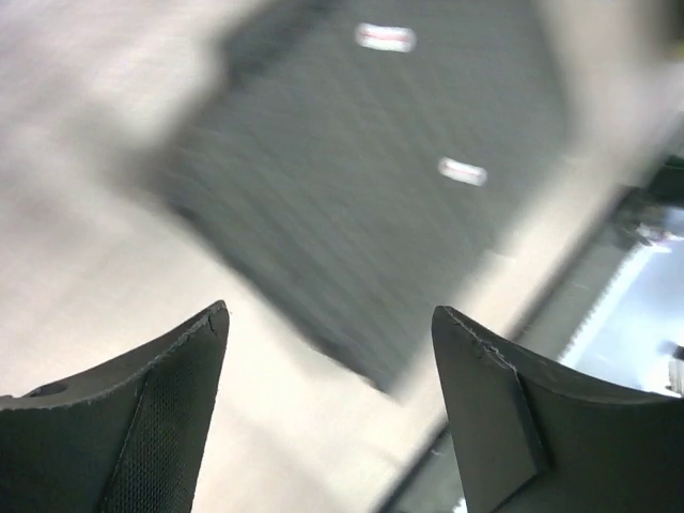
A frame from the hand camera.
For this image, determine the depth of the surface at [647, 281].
61.2 cm

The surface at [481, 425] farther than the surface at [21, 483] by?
4.6 cm

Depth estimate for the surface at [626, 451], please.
5.5 cm

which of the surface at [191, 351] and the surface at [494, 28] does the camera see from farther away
the surface at [494, 28]

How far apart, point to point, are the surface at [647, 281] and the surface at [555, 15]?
45.7 cm

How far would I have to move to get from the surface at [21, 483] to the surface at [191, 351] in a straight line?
5.5 cm

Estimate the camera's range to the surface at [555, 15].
33.1 cm

